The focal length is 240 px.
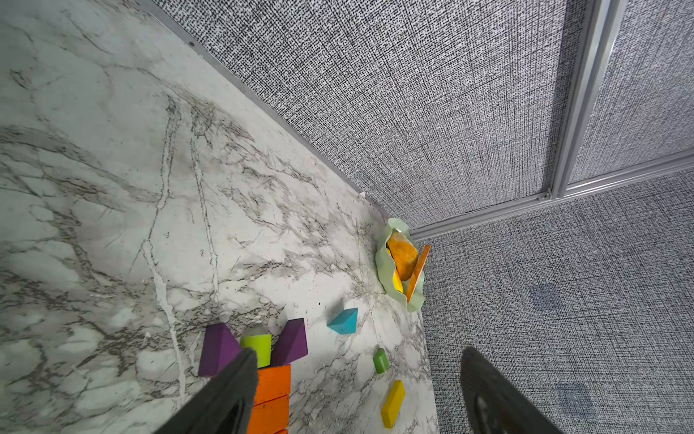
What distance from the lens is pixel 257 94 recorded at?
396 mm

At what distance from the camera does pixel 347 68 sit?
38.5 centimetres

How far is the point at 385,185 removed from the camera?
660 mm

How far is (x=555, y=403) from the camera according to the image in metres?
0.590

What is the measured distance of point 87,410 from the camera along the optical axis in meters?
0.159

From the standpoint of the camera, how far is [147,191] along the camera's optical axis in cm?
21.6

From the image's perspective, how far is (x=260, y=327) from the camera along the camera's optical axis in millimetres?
280

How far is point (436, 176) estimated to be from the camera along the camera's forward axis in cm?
64.4

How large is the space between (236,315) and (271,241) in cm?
9.6

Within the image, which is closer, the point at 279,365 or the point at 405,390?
the point at 279,365

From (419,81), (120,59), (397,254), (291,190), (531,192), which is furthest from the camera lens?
(531,192)

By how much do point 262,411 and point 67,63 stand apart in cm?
32.9

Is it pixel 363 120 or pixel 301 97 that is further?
pixel 363 120

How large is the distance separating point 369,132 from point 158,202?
1.255ft

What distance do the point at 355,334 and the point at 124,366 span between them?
323 millimetres

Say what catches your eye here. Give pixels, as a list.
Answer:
- lime stub [257, 345]

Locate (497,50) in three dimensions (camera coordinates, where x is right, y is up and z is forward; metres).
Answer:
(0.224, 0.249, 0.378)

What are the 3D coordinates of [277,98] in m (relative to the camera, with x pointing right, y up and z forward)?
(-0.128, 0.194, 0.410)
